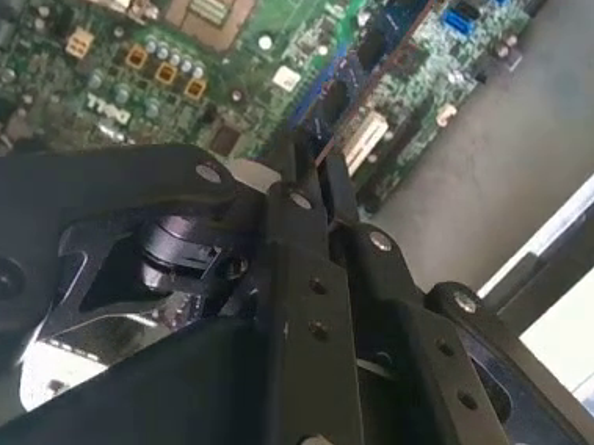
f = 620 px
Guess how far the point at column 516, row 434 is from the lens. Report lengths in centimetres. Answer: roughly 10.0 centimetres
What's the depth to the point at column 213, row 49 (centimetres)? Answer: roughly 34.1 centimetres
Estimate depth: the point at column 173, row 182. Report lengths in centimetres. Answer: roughly 10.6 centimetres
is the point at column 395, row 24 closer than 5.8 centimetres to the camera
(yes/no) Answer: no
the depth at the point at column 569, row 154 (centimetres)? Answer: roughly 28.1 centimetres
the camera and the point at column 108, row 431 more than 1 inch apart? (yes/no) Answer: yes
